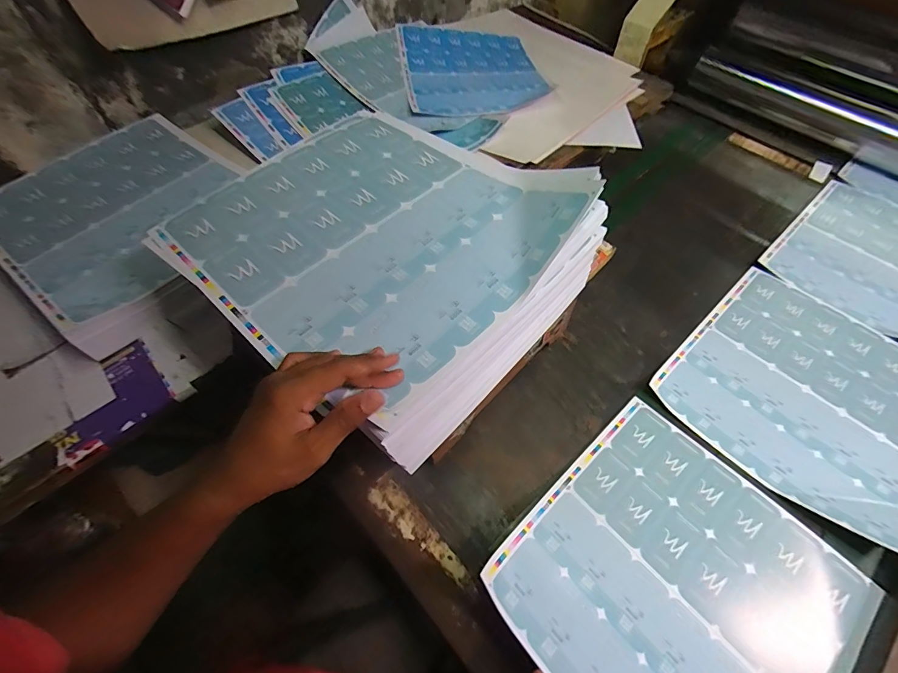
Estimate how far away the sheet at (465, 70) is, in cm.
99.2
